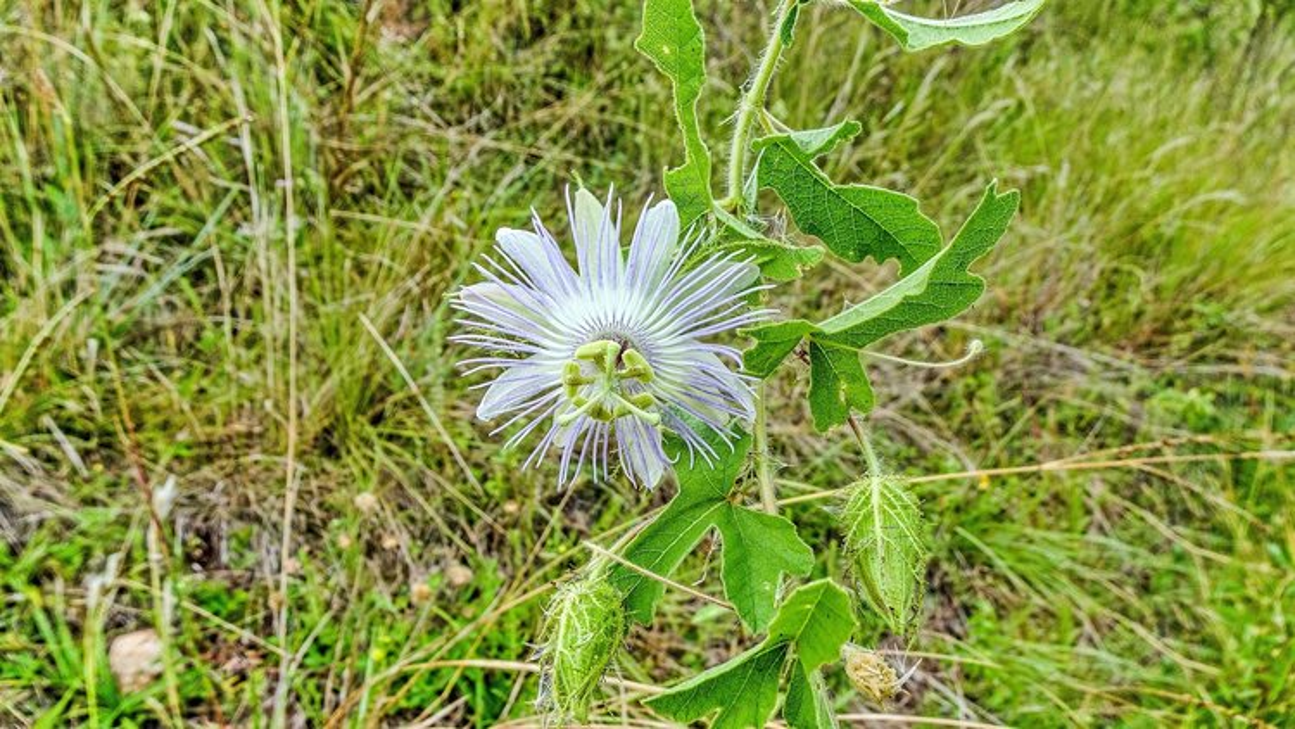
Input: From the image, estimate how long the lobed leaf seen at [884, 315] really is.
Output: 6.0 centimeters
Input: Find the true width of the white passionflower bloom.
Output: 5.9 centimeters
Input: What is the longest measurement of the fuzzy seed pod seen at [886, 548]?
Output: 3.2 centimeters
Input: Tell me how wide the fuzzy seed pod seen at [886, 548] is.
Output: 1.5 centimeters
